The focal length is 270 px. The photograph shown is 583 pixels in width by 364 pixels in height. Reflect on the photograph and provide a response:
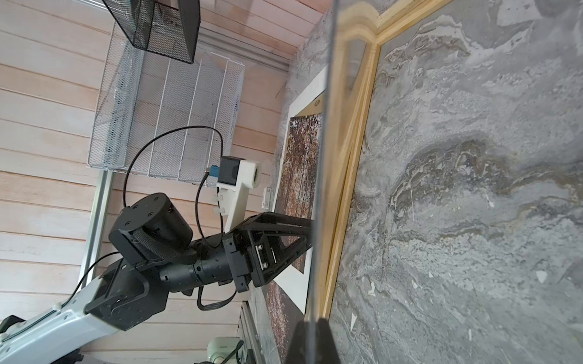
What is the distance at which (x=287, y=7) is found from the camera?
2.002 ft

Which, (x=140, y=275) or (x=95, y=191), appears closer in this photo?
(x=140, y=275)

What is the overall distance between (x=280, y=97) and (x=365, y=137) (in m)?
0.59

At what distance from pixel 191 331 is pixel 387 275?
2.653ft

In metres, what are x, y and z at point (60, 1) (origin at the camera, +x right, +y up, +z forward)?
(-0.582, 0.429, 0.725)

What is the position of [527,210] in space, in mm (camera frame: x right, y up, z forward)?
(137, -15, 148)

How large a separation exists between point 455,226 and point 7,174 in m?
0.98

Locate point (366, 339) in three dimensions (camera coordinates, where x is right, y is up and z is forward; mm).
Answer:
(76, -147, 267)

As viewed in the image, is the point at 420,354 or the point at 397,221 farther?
the point at 397,221

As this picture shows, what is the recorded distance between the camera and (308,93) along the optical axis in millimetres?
595

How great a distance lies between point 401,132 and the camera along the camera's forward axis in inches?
10.61

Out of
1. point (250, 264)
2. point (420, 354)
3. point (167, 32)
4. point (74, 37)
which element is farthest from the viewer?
point (74, 37)

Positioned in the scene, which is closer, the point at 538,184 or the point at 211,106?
the point at 538,184

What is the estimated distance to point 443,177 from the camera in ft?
0.68

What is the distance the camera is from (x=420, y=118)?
24.5 cm

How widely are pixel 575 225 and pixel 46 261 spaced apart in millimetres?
1013

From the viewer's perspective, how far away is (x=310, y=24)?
0.65 meters

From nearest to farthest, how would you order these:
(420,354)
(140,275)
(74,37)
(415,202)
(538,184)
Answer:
(538,184) < (420,354) < (415,202) < (140,275) < (74,37)

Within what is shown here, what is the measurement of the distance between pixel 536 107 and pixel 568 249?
0.255 ft

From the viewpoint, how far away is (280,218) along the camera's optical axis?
1.237ft

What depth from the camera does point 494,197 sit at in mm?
167

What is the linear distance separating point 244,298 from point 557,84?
0.89 m

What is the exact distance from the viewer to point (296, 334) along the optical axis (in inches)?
3.29
